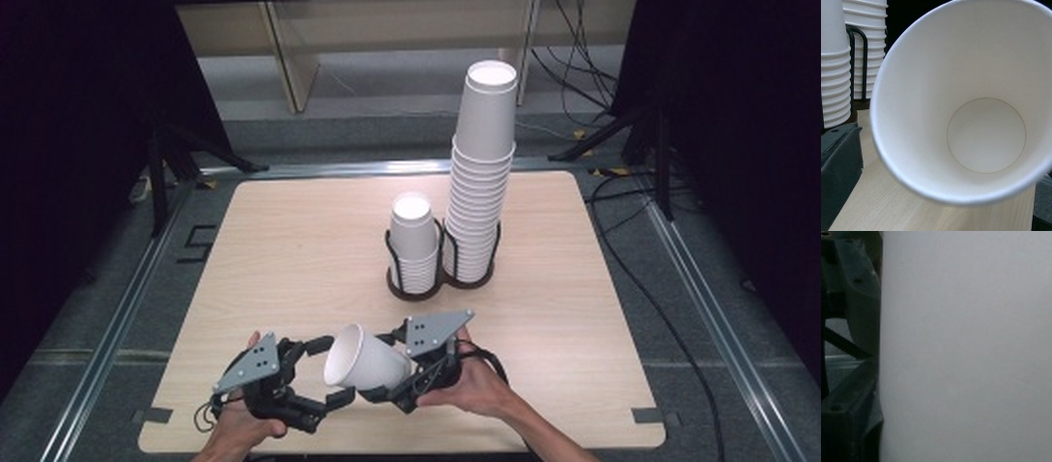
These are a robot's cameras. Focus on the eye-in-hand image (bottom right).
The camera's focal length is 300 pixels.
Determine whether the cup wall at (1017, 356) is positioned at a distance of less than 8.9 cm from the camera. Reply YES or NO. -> YES
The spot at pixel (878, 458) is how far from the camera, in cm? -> Roughly 7 cm from the viewpoint.
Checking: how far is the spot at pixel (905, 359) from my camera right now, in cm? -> The spot at pixel (905, 359) sits about 7 cm away.
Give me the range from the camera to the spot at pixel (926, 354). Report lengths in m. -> Somewhere near 0.06 m.
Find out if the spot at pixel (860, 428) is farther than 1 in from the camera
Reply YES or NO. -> YES
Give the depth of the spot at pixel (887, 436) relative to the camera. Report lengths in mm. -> It's roughly 71 mm from the lens.
